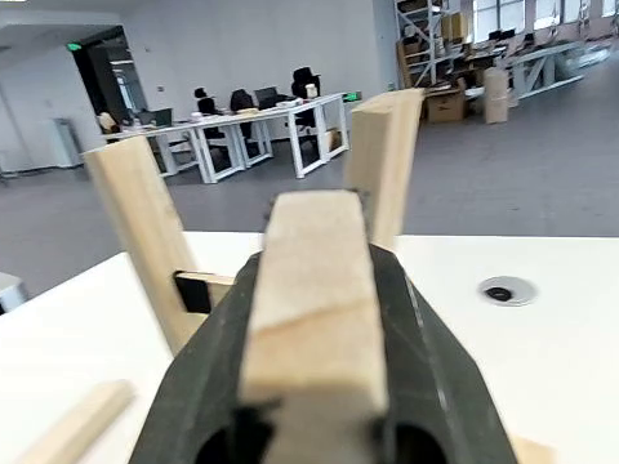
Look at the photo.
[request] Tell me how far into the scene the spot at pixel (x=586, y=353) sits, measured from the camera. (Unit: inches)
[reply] About 12.2 in
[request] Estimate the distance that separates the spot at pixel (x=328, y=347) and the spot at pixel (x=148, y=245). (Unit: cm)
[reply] About 21.5 cm
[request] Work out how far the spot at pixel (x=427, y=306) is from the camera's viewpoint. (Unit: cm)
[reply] About 6.8 cm
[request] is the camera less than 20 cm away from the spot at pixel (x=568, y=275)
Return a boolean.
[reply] False
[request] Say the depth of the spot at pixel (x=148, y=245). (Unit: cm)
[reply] About 25.0 cm
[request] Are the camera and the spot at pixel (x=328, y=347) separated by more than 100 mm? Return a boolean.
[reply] False
